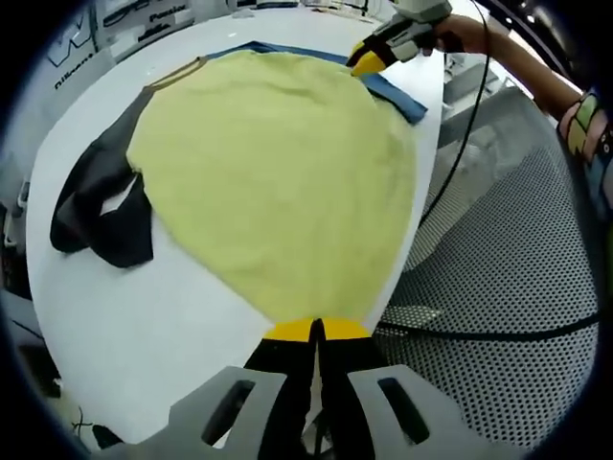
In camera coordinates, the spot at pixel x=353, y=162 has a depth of 175 millimeters.
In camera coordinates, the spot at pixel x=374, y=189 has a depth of 168 millimeters.
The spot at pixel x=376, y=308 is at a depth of 133 millimeters.
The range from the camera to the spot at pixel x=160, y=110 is 175 millimeters.
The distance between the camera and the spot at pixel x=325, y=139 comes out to 180 millimeters.
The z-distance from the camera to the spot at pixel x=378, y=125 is 204 millimeters.
